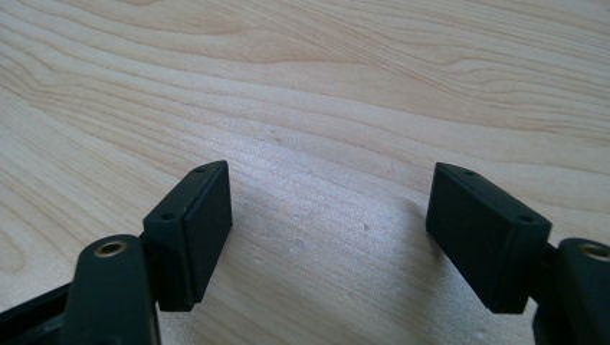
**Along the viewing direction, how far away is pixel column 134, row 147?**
12.0 cm

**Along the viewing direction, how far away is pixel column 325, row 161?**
11.8 cm

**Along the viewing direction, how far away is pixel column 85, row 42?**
14.6 cm

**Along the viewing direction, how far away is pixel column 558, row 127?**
12.6 cm

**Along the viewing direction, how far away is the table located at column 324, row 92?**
13.3 cm

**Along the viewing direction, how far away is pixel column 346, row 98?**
13.2 cm

